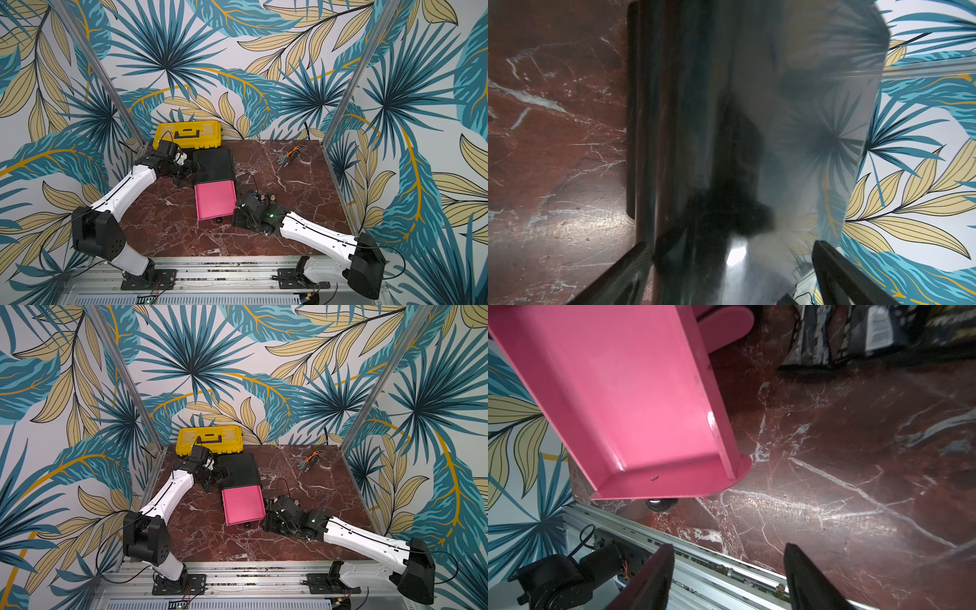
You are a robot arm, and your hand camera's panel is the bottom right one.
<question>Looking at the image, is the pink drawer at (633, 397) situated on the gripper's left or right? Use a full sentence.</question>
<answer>With the gripper as reference, the pink drawer at (633, 397) sits to the left.</answer>
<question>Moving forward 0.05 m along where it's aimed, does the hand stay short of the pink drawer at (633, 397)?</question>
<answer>yes</answer>
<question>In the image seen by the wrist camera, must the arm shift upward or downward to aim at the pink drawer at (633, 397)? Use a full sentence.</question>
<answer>In my own camera frame, to point at the pink drawer at (633, 397) I have to go up.</answer>
